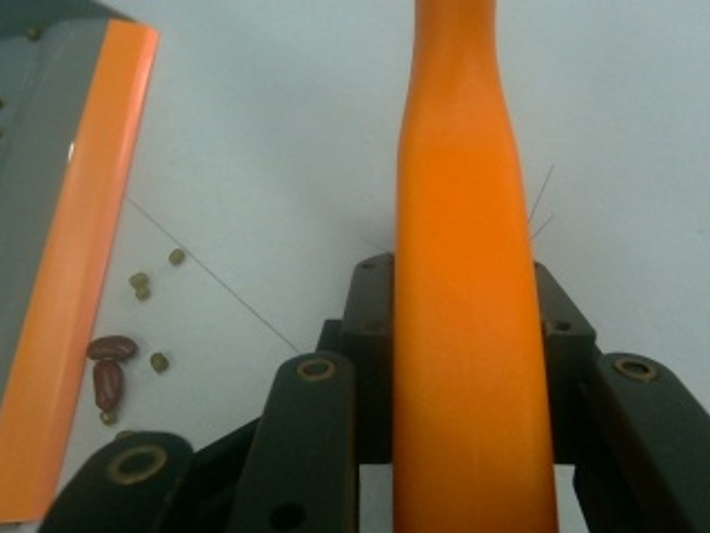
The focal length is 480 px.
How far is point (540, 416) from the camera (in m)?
0.07
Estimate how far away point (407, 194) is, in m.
0.09
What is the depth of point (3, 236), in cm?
15.7
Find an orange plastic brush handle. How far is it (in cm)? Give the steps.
Position in the image: (469, 289)
Endpoints: (396, 266), (533, 266)
Apparent size = 533 - 396 = 137 px
True size ≈ 2.3 cm
Distance from the camera = focal length * true size / apparent size = 480 * 2.3 / 137 = 8.1 cm
